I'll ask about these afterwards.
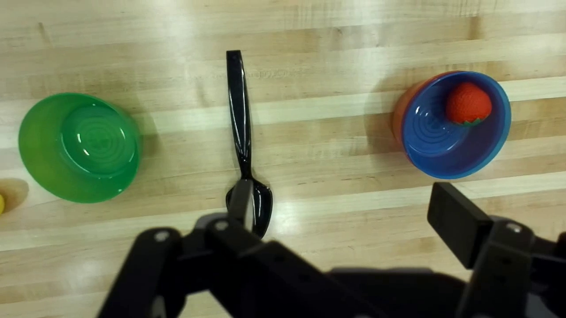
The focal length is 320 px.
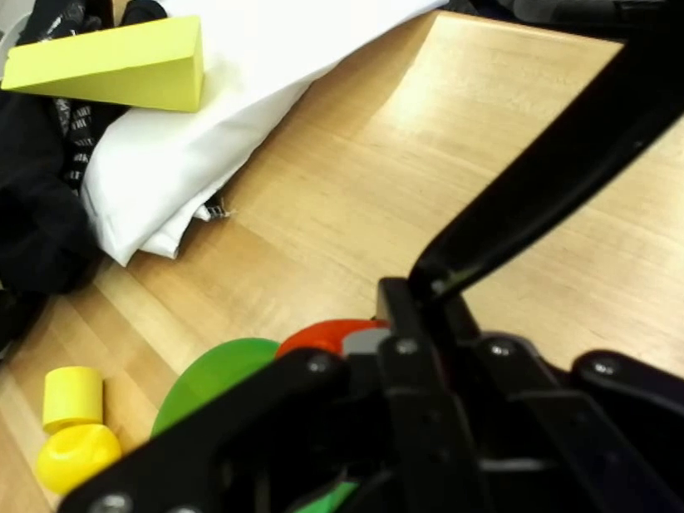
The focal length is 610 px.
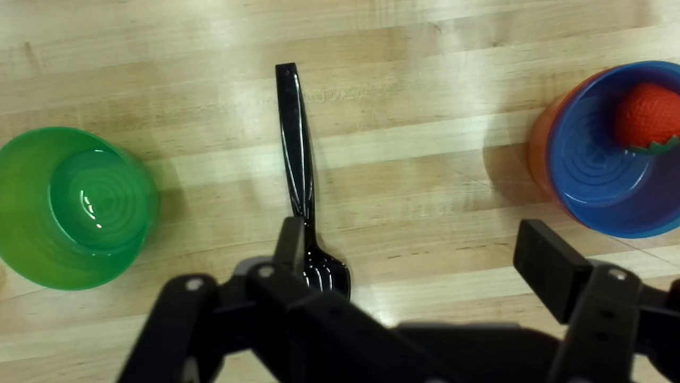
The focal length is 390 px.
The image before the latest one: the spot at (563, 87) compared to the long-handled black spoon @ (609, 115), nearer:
The long-handled black spoon @ (609, 115)
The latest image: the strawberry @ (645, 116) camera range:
26.7 cm
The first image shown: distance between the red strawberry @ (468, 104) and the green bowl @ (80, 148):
44.0 cm
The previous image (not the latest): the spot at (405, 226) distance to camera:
34.4 cm
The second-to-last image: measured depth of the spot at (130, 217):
42.6 cm
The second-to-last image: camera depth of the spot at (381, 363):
12.1 cm
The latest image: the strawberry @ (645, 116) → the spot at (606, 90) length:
3.6 cm
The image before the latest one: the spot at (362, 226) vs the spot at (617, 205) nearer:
The spot at (617, 205)
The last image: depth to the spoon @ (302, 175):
31.1 cm
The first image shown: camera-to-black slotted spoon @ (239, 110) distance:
37.3 cm
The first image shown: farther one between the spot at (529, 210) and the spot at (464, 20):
The spot at (529, 210)
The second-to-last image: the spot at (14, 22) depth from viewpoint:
66.3 cm
